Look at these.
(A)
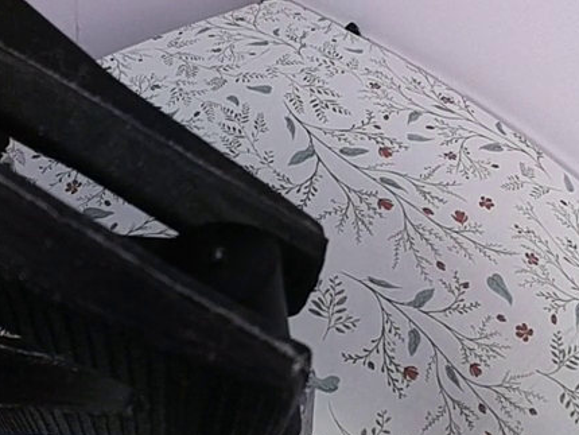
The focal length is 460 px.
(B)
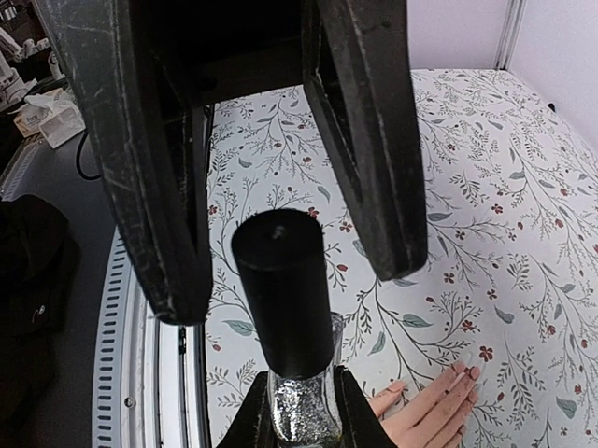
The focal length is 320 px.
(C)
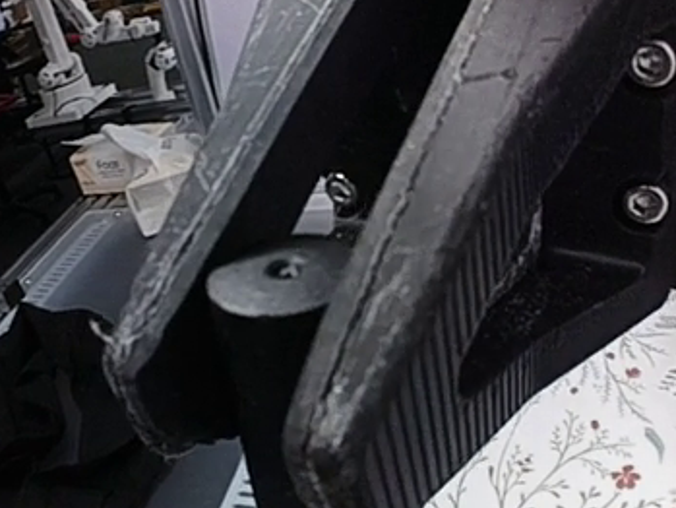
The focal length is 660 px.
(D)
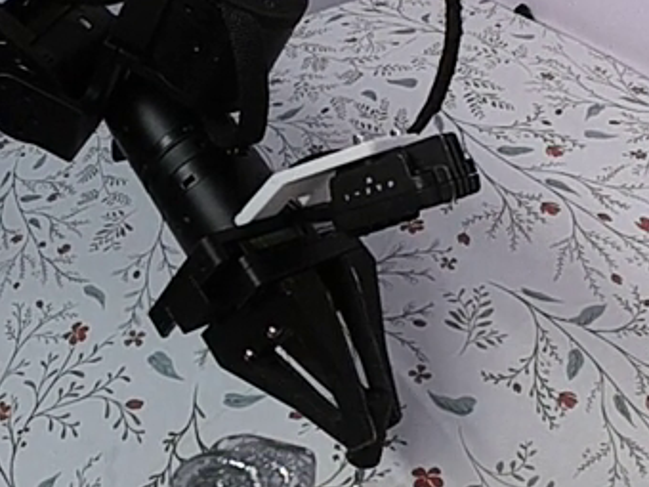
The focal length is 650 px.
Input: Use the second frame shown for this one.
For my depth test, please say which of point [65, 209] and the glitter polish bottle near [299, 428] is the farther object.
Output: Point [65, 209]
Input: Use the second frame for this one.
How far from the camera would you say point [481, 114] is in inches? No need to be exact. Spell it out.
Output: Twenty inches
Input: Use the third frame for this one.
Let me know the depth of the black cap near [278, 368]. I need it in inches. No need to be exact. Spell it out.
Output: Two inches
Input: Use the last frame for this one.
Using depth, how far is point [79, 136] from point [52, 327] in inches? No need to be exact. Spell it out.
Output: Eight inches
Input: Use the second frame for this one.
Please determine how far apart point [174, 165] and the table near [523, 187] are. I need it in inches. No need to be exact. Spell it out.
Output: Nineteen inches
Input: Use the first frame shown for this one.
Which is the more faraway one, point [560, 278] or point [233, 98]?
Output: Point [233, 98]
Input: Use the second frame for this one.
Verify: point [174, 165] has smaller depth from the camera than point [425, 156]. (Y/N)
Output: Y
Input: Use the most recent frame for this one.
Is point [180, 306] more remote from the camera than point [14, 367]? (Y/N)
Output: N
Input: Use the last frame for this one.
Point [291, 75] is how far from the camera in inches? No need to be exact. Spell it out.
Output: Twenty-six inches
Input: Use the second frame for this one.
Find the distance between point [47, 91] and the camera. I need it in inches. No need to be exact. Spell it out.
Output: Thirty-one inches
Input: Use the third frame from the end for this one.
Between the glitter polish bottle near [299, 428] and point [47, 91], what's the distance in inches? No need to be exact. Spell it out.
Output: Forty-eight inches
